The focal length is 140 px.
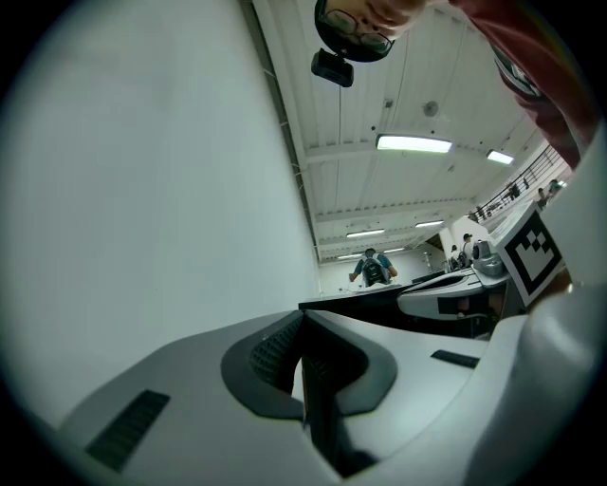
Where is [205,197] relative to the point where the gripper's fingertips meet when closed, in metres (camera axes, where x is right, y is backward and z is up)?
(-0.268, -0.218, 0.171)

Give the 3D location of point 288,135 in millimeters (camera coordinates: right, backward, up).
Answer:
(-206, -1711, 1486)

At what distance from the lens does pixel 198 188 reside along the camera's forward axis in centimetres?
30.2

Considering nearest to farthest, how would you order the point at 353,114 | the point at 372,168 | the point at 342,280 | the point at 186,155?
the point at 186,155, the point at 353,114, the point at 372,168, the point at 342,280

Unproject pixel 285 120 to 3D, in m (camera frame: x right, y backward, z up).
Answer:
(-0.223, -1.471, 1.537)

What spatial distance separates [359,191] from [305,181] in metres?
1.250

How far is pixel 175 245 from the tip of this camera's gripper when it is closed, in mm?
290

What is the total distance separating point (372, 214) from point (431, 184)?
1627 mm

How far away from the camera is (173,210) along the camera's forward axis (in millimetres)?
225

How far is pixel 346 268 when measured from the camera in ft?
17.406

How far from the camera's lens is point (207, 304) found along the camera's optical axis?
287 millimetres

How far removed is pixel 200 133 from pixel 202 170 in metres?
0.118

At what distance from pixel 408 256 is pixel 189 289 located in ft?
22.423

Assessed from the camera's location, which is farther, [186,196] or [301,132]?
[301,132]

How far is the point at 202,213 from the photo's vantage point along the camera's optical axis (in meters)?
0.315

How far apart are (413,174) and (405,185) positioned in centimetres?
33.9

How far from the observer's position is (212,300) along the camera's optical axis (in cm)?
30.9

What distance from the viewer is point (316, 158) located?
6.954 ft

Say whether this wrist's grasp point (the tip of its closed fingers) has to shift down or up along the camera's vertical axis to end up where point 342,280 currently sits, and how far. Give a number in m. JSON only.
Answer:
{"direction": "down", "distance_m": 1.378}

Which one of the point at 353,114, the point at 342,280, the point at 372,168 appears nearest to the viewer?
the point at 353,114

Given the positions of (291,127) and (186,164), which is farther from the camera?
(291,127)

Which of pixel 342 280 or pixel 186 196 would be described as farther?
pixel 342 280

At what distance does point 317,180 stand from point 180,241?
268.6 cm

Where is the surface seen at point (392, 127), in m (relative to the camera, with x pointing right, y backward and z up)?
(1.322, -1.599, 1.718)

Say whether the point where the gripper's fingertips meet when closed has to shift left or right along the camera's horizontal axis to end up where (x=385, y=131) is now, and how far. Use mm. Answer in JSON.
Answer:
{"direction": "right", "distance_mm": 1228}

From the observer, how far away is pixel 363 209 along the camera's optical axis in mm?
3469

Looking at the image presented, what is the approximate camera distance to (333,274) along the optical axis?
527.7cm
